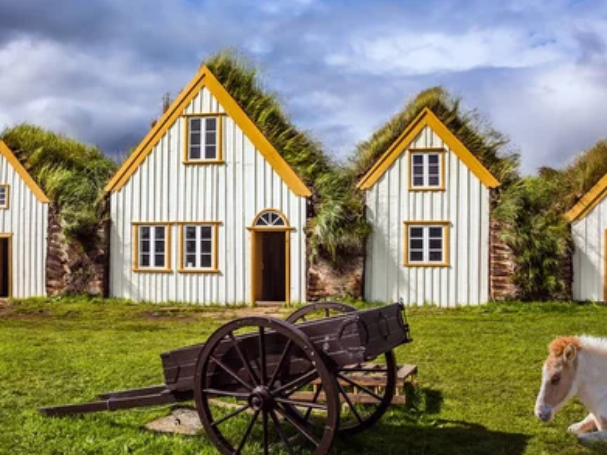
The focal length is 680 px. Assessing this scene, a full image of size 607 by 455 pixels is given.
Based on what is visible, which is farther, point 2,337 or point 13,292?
point 13,292

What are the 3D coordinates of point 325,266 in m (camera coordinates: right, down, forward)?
(0.60, 1.09, 19.22)

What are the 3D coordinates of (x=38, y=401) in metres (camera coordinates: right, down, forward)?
(-3.20, 2.10, 8.06)

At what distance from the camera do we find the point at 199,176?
20.2 meters

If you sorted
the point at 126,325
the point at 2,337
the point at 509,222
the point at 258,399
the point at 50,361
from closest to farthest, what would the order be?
the point at 258,399, the point at 50,361, the point at 2,337, the point at 126,325, the point at 509,222

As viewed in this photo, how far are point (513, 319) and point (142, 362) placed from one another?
9414 mm

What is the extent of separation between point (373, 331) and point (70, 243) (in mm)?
17414

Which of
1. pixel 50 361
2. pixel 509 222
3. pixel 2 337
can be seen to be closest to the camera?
pixel 50 361

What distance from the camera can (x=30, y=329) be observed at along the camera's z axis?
48.7 ft

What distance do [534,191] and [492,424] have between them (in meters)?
13.8

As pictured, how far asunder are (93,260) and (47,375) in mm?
11767

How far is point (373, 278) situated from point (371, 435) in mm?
12848

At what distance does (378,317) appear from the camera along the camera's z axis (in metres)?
5.66

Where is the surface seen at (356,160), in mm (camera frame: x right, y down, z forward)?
(1571, -2008, 20370)

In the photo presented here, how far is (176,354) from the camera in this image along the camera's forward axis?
20.0ft

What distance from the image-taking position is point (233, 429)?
6710 millimetres

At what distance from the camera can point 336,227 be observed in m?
18.8

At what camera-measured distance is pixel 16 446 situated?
6.45m

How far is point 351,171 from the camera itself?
65.8ft

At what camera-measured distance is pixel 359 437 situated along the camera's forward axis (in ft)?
21.6

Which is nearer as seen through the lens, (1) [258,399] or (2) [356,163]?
(1) [258,399]

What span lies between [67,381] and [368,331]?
5.42 metres

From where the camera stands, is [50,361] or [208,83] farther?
[208,83]
